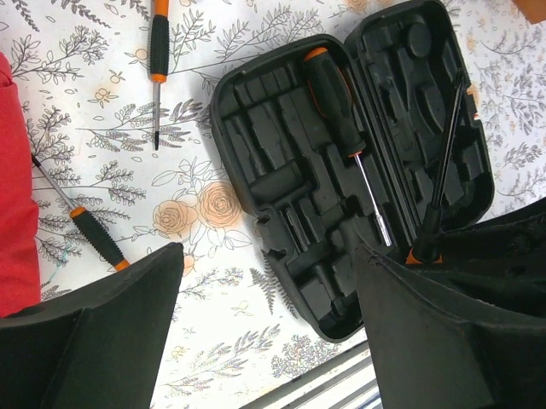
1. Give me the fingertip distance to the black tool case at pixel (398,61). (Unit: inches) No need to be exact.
11 inches
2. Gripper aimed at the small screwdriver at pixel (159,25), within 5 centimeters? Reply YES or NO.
NO
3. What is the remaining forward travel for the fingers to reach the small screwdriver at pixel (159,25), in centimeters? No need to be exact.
17 centimeters
